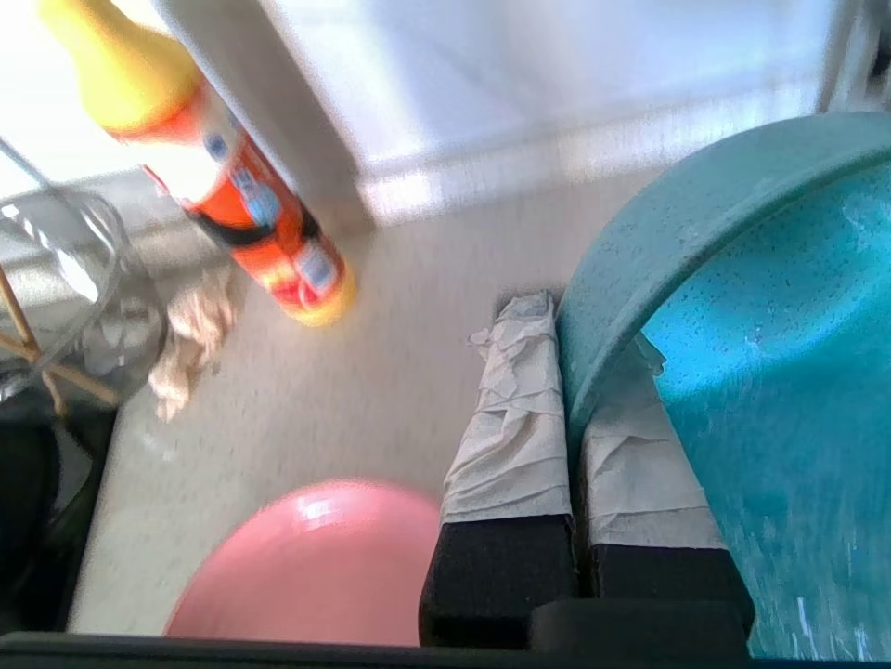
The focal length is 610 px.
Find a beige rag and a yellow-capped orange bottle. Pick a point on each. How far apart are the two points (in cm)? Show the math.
Beige rag: at (200, 312), depth ≈ 47.3 cm
Yellow-capped orange bottle: at (150, 100), depth ≈ 30.6 cm
Gap across the image ≈ 11.5 cm
Depth gap = 47.3 − 30.6 = 16.7 cm
Total distance = √(gap across the image² + depth gap²) = √(11.5² + 16.7²) = 20.3 cm
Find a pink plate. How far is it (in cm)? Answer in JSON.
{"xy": [312, 577], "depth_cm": 35.0}
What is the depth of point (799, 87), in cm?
43.8
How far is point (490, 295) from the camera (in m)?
0.431
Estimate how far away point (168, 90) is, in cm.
31.0
